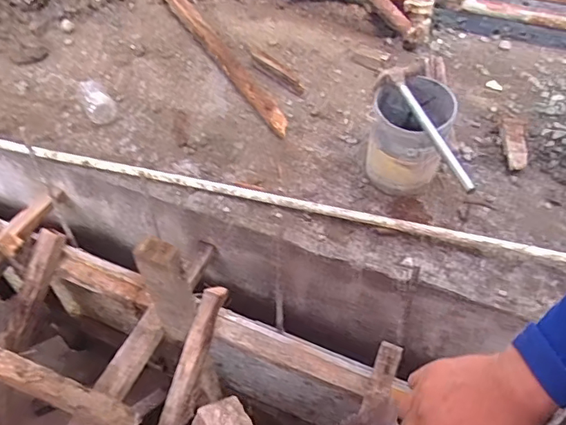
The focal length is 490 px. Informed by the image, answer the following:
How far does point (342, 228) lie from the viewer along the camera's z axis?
109.3cm

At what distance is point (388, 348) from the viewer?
3.082 feet

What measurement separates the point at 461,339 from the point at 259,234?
485 mm

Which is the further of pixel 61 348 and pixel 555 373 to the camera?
pixel 61 348

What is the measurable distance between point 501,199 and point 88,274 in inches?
38.80

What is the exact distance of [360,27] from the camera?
5.208 feet

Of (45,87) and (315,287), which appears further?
(45,87)

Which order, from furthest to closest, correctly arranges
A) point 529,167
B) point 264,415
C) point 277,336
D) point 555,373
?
1. point 264,415
2. point 529,167
3. point 277,336
4. point 555,373

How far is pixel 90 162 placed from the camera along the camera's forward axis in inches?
46.64

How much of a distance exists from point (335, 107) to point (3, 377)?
3.247ft

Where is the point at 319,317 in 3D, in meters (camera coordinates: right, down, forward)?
(0.088, 0.248, 1.172)

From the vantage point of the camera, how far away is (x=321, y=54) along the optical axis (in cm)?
149.2

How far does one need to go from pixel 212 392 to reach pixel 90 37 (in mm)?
1130

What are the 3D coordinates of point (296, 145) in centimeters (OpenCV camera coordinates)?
(3.4, -17.0, 125.9)

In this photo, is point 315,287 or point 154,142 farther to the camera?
point 154,142

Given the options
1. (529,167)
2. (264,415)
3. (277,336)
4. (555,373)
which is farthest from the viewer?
(264,415)

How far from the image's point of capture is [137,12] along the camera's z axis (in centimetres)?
163.4

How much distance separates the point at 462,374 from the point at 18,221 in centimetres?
107.6

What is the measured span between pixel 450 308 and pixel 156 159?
29.86 inches

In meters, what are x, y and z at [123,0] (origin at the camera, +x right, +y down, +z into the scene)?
(-0.530, -0.706, 1.646)

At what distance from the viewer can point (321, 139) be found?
4.177ft

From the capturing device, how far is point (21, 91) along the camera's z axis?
1393 mm

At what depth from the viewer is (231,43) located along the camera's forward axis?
1509 mm
